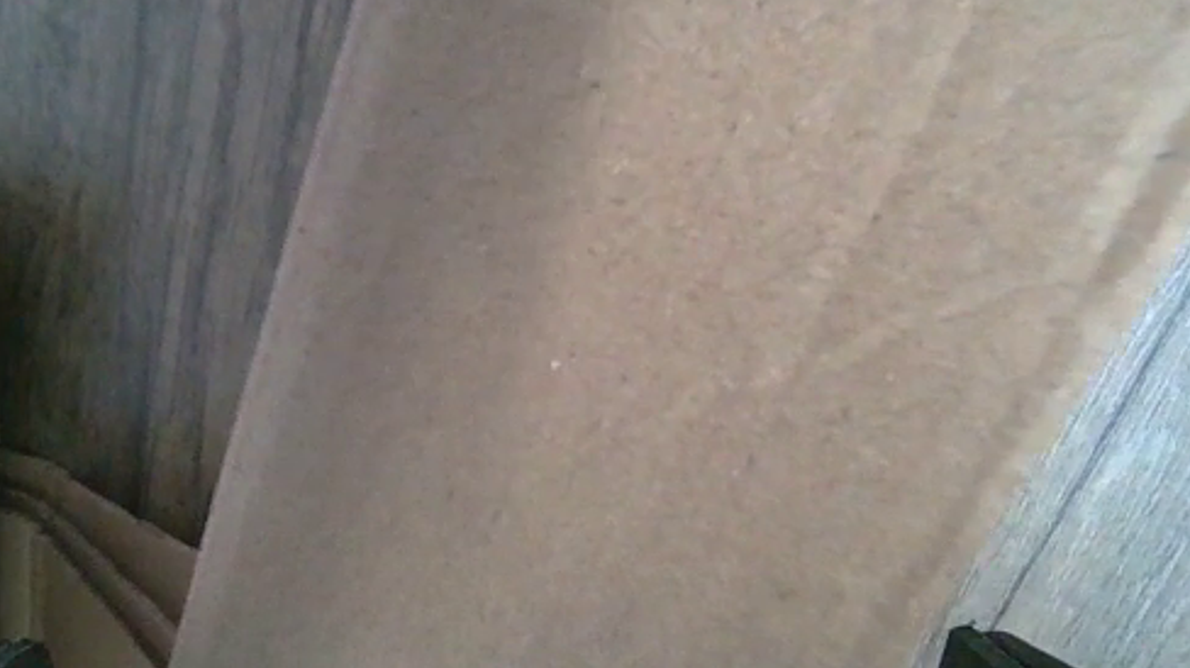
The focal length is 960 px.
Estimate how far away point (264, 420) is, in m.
0.073
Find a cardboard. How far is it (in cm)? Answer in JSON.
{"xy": [793, 98], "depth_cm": 5.6}
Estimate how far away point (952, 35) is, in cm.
5.3
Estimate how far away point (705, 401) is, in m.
0.063
